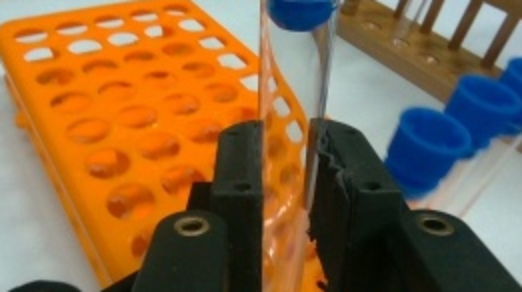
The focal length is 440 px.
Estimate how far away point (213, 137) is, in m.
0.200
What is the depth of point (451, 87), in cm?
32.2
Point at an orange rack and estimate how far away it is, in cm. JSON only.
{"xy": [133, 75], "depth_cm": 22.3}
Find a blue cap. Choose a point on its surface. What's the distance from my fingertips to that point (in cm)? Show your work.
Where the fingertips would meet: pixel (283, 173), depth ≈ 11.4 cm
Blue cap: pixel (431, 143), depth ≈ 10.1 cm
Ahead = object depth − fingertip depth = 10.1 − 11.4 = -1.3 cm
Right of the fingertips ≈ 3.4 cm
Down from the fingertips ≈ -0.8 cm
Distance = √(ahead² + right² + down²) = √((-1.3)² + 3.4² + (-0.8)²) = 3.7 cm
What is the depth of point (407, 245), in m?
0.069
